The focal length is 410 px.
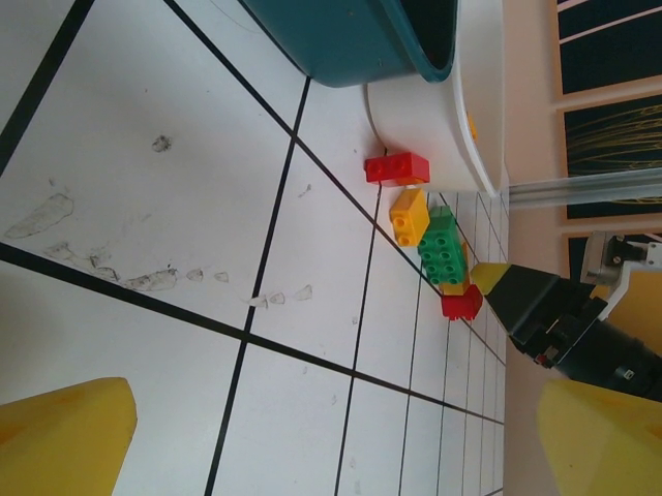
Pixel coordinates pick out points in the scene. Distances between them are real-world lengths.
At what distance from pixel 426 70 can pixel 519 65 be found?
0.538 metres

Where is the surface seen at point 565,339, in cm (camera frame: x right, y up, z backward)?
(18.0, -6.8, -30.8)

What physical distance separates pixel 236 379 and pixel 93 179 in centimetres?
9.1

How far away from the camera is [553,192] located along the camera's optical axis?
0.866 metres

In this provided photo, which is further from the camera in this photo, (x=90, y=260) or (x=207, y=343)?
(x=207, y=343)

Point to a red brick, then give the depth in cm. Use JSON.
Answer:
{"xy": [397, 167], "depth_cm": 26.0}

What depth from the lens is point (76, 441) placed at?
0.075 meters

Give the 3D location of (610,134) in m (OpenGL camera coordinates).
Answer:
(0.496, 0.203, -0.712)

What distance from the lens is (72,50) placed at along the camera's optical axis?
114mm

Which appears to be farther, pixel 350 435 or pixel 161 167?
pixel 350 435

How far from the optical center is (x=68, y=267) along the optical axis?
0.363ft

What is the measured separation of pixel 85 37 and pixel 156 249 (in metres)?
0.065

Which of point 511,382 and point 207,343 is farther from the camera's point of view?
point 511,382

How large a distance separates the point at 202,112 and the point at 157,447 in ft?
0.388

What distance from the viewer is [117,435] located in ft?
0.290

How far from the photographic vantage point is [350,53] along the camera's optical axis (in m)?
0.178

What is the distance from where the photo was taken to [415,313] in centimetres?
34.2

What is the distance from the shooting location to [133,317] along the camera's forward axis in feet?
0.414
